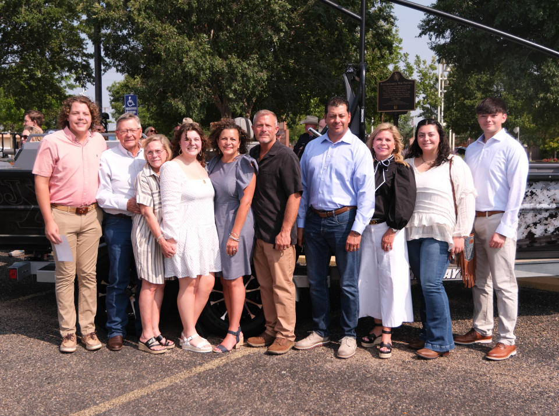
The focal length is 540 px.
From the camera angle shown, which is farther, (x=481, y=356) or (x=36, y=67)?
(x=36, y=67)

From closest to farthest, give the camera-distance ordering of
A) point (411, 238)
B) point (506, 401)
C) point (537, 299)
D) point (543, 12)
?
point (506, 401), point (411, 238), point (537, 299), point (543, 12)

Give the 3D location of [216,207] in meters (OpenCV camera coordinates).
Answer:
(-0.50, -0.01, 4.29)

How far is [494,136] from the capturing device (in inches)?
165

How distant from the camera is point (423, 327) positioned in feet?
14.2

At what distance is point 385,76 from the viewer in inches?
961

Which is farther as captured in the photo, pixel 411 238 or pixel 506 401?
pixel 411 238

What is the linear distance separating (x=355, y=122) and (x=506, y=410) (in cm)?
398

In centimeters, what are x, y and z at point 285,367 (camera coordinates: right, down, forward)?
(4, 118, 398)

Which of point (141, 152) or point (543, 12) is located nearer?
point (141, 152)

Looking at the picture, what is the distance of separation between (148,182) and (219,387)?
63.6 inches

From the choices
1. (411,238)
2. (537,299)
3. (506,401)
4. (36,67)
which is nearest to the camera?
(506,401)

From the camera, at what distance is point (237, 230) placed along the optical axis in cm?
418

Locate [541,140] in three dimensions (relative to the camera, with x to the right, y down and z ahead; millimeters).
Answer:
(23635, -6073, 48719)

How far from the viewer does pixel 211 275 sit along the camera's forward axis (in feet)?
14.1

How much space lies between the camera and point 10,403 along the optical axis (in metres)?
3.40

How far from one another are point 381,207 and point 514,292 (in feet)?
4.07

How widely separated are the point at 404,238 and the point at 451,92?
93.1 ft

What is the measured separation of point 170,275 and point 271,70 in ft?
52.0

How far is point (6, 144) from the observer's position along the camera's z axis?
47.5 meters

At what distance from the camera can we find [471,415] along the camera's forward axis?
321 cm

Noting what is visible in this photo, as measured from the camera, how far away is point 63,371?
3.92 m

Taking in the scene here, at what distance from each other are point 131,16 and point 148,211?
567 inches
